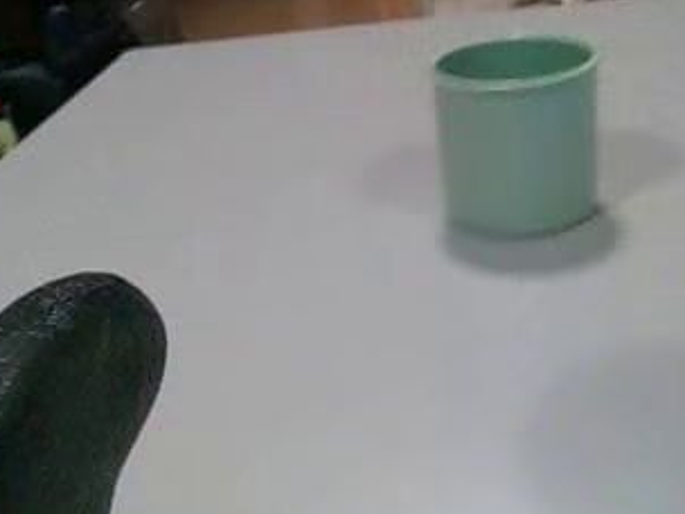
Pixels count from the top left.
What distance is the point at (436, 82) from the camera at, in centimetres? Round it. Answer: 41 centimetres from the camera.
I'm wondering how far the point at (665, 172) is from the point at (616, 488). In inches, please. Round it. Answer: I'd say 9 inches.
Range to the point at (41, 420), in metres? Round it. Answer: 0.07 metres, roughly.
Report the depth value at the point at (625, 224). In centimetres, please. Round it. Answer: Looks like 43 centimetres.
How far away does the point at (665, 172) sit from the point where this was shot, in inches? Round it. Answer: Looks like 18 inches.
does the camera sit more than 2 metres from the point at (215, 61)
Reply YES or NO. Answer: NO
